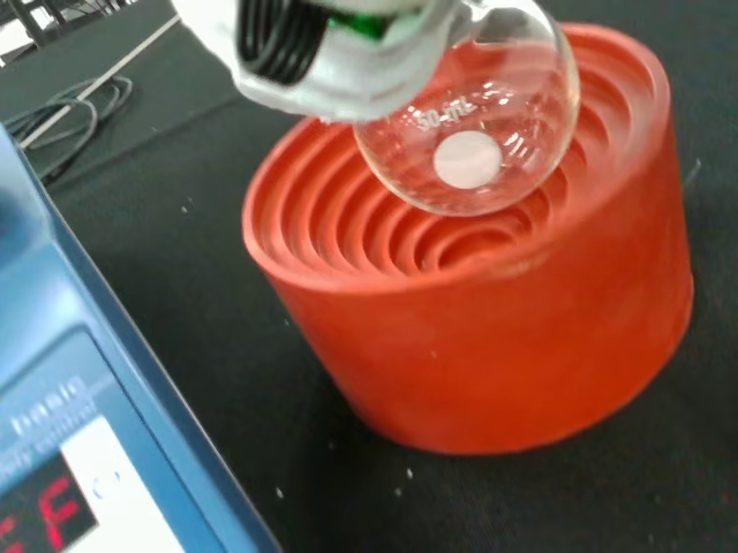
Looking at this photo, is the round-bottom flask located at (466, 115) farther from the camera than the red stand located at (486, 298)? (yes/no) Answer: Yes.
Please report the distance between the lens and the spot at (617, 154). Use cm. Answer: 14.0 cm.
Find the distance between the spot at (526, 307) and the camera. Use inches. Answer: 4.9 in.
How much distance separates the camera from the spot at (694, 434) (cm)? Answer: 13.7 cm.
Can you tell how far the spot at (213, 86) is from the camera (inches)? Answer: 14.8 in.
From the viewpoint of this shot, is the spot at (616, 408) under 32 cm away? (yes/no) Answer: Yes.
